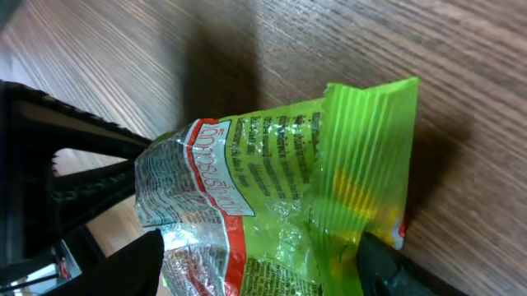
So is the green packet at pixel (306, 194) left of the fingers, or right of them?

right

